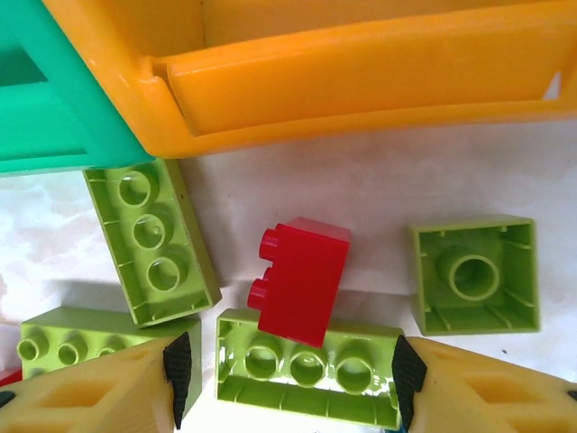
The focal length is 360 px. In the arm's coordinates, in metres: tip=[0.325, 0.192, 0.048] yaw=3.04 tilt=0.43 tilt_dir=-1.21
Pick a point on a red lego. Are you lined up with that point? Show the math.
Red lego: pixel (302, 275)
Going straight down, the gripper lands at: (295, 343)
Offset right in the image ≈ 0.002 m
Offset up in the image ≈ 0.020 m
Image right, in the arm's axes = (cos(yaw), sin(yaw)) = (cos(3.04), sin(3.04)) = (-0.995, 0.101)
Image up, in the arm's axes = (-sin(yaw), cos(yaw)) = (-0.101, -0.995)
Move = offset right × image right + offset up × image up = 0.002 × (-0.995, 0.101) + 0.020 × (-0.101, -0.995) = (-0.004, -0.020) m
New position = tip + move = (0.325, 0.192) + (-0.004, -0.020) = (0.321, 0.172) m
Length of the move = √((-0.004)² + (-0.020)²) = 0.02040 m
Lined up (within 0.02 m)? 0.02040 ≥ 0.02, so no
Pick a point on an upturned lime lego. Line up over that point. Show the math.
Upturned lime lego: pixel (306, 379)
Going straight down, the gripper lands at: (295, 343)
Offset right in the image ≈ 0.000 m
Offset up in the image ≈ -0.021 m
Image right, in the arm's axes = (cos(yaw), sin(yaw)) = (cos(3.04), sin(3.04)) = (-0.995, 0.101)
Image up, in the arm's axes = (-sin(yaw), cos(yaw)) = (-0.101, -0.995)
Move = offset right × image right + offset up × image up = 0.000 × (-0.995, 0.101) + (-0.021) × (-0.101, -0.995) = (0.002, 0.021) m
New position = tip + move = (0.325, 0.192) + (0.002, 0.021) = (0.327, 0.213) m
Length of the move = √(0.002² + 0.021²) = 0.021 m
Lined up already (within 0.02 m)? 0.021 ≥ 0.02, so no
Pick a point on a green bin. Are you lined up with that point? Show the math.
Green bin: pixel (54, 117)
Going straight down, the gripper lands at: (295, 343)
Offset right in the image ≈ -0.064 m
Offset up in the image ≈ 0.063 m
Image right, in the arm's axes = (cos(yaw), sin(yaw)) = (cos(3.04), sin(3.04)) = (-0.995, 0.101)
Image up, in the arm's axes = (-sin(yaw), cos(yaw)) = (-0.101, -0.995)
Move = offset right × image right + offset up × image up = -0.064 × (-0.995, 0.101) + 0.063 × (-0.101, -0.995) = (0.057, -0.069) m
New position = tip + move = (0.325, 0.192) + (0.057, -0.069) = (0.382, 0.123) m
Length of the move = √(0.057² + (-0.069)²) = 0.089 m
Lined up (within 0.02 m)? 0.089 ≥ 0.02, so no
